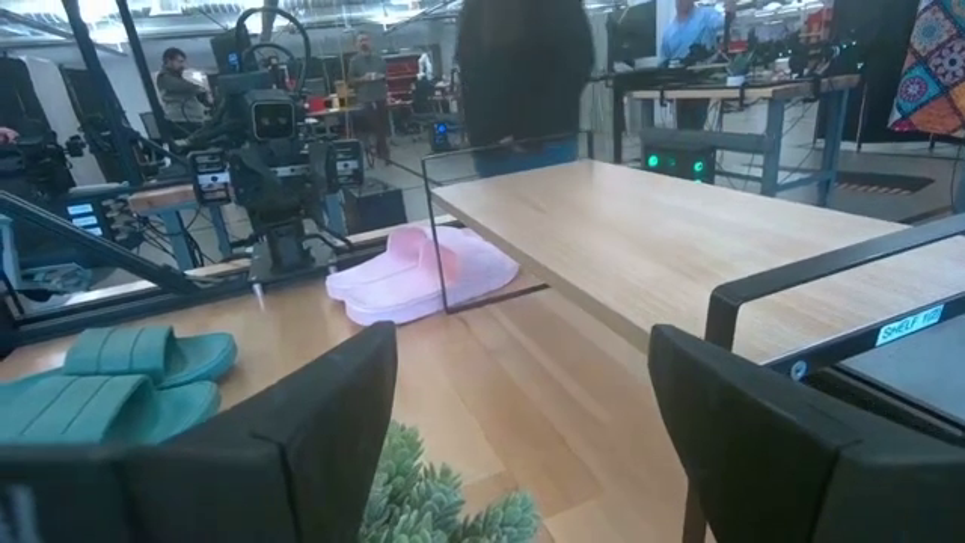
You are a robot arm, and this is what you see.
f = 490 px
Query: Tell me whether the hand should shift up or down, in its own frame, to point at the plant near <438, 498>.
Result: You'd move down.
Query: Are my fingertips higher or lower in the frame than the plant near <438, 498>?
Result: The fingertips are higher in the frame.
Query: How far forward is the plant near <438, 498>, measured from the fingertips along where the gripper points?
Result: About 3.4 centimetres along the axis.
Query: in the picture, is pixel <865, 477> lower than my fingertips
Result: Yes.
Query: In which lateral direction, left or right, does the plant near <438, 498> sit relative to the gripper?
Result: Pretty sure it's left.
